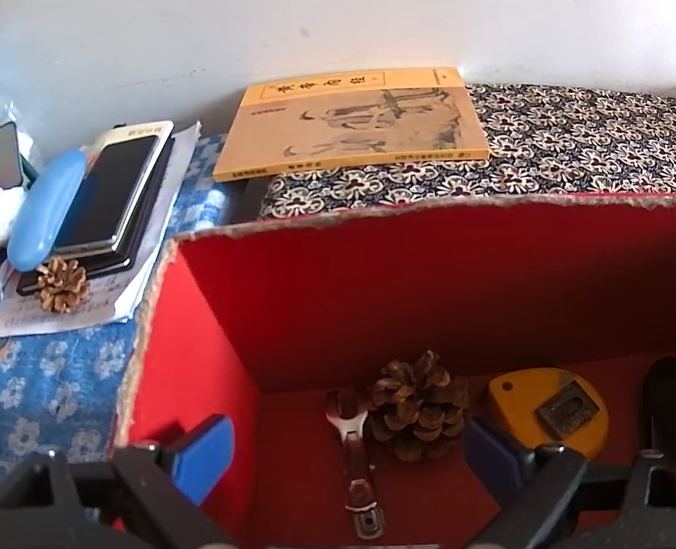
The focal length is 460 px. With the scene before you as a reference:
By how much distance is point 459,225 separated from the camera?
0.163 meters

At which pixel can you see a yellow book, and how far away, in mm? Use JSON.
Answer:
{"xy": [355, 121], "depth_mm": 425}

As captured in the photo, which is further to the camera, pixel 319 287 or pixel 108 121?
pixel 108 121

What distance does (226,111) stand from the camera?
538 mm

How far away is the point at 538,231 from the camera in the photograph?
0.164m

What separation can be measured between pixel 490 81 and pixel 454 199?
16.29 inches

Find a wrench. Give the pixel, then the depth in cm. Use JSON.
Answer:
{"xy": [359, 475], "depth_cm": 20.0}

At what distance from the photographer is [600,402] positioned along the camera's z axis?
20.0cm

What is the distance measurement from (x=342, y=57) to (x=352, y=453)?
43.8cm

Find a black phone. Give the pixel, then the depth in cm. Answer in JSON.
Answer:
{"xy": [113, 195], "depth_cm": 40.2}

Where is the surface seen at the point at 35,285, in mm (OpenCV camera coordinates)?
(-288, 5, 366)

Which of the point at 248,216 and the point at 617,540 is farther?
the point at 248,216

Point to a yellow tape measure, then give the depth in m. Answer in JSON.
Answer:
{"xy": [546, 409], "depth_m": 0.202}

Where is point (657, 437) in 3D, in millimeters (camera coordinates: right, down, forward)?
(168, 83, 186)

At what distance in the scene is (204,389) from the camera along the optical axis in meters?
0.176

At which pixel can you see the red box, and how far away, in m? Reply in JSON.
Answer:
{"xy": [463, 271], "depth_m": 0.180}

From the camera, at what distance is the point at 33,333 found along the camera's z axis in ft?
1.114

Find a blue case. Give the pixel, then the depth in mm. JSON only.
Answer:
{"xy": [46, 207], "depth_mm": 373}

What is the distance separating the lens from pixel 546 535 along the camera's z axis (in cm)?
6.0

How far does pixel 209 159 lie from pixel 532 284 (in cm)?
37.2

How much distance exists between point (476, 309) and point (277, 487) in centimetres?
13.3

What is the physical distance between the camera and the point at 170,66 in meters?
0.491

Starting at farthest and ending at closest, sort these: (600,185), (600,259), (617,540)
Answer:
1. (600,185)
2. (600,259)
3. (617,540)
